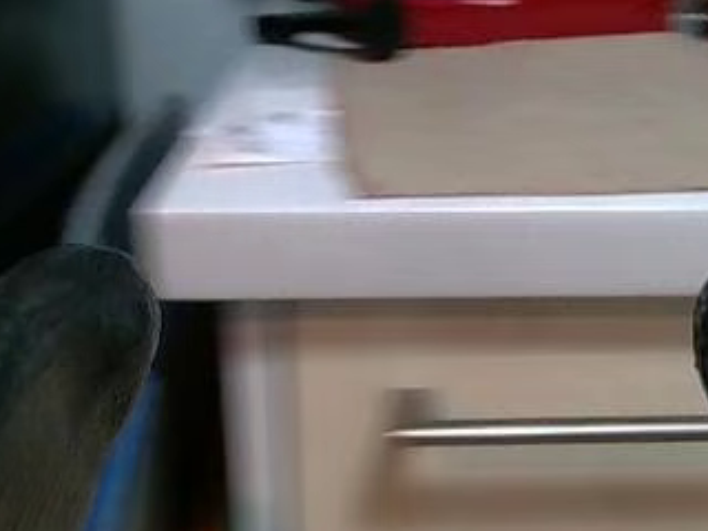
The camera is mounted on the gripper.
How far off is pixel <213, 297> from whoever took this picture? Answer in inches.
13.4 inches
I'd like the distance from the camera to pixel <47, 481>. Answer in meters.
0.076 meters
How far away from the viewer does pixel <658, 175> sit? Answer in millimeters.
369 millimeters
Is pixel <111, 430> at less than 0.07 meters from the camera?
no
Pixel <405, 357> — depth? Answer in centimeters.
36.7 centimeters
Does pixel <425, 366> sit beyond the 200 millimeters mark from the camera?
yes
